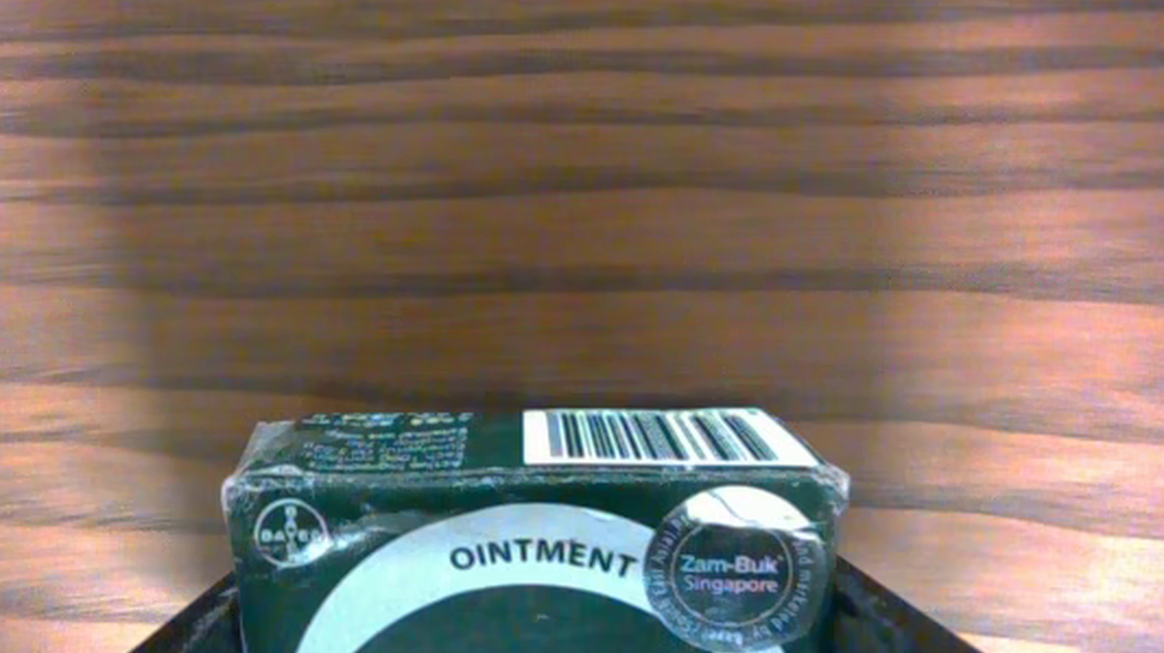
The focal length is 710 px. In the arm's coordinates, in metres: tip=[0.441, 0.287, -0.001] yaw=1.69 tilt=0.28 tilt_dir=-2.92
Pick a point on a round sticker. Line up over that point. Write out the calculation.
Round sticker: at (734, 577)
Where the gripper would land: (511, 608)
Error right in the picture ~ 0.023 m
Error up in the picture ~ 0.016 m
Picture right, in the arm's axes = (cos(yaw), sin(yaw)) = (cos(1.69), sin(1.69)) = (-0.119, 0.993)
Picture up, in the arm's axes = (-sin(yaw), cos(yaw)) = (-0.993, -0.119)
Move = error right * picture right + error up * picture up = 0.023 * (-0.119, 0.993) + 0.016 * (-0.993, -0.119) = (-0.019, 0.021) m
Goal = tip + move = (0.441, 0.287) + (-0.019, 0.021) = (0.422, 0.308) m
Distance to move = sqrt((-0.019)**2 + 0.021**2) = 0.028 m
Lined up already (within 0.02 m)? 0.028 >= 0.02, so no
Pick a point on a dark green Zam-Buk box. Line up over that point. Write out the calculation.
Dark green Zam-Buk box: at (536, 577)
Where the gripper would land: (511, 608)
Error right in the picture ~ 0.004 m
Error up in the picture ~ 0.017 m
Picture right, in the arm's axes = (cos(yaw), sin(yaw)) = (cos(1.69), sin(1.69)) = (-0.119, 0.993)
Picture up, in the arm's axes = (-sin(yaw), cos(yaw)) = (-0.993, -0.119)
Move = error right * picture right + error up * picture up = 0.004 * (-0.119, 0.993) + 0.017 * (-0.993, -0.119) = (-0.017, 0.002) m
Goal = tip + move = (0.441, 0.287) + (-0.017, 0.002) = (0.424, 0.289) m
Distance to move = sqrt((-0.017)**2 + 0.002**2) = 0.017 m
Lined up already (within 0.02 m)? 0.017 < 0.02, so yes
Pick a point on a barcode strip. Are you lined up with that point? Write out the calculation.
Barcode strip: at (702, 437)
Where the gripper would land: (511, 608)
Error right in the picture ~ 0.021 m
Error up in the picture ~ 0.027 m
Picture right, in the arm's axes = (cos(yaw), sin(yaw)) = (cos(1.69), sin(1.69)) = (-0.119, 0.993)
Picture up, in the arm's axes = (-sin(yaw), cos(yaw)) = (-0.993, -0.119)
Move = error right * picture right + error up * picture up = 0.021 * (-0.119, 0.993) + 0.027 * (-0.993, -0.119) = (-0.029, 0.018) m
Goal = tip + move = (0.441, 0.287) + (-0.029, 0.018) = (0.412, 0.305) m
Distance to move = sqrt((-0.029)**2 + 0.018**2) = 0.034 m
Lined up (within 0.02 m)? 0.034 >= 0.02, so no
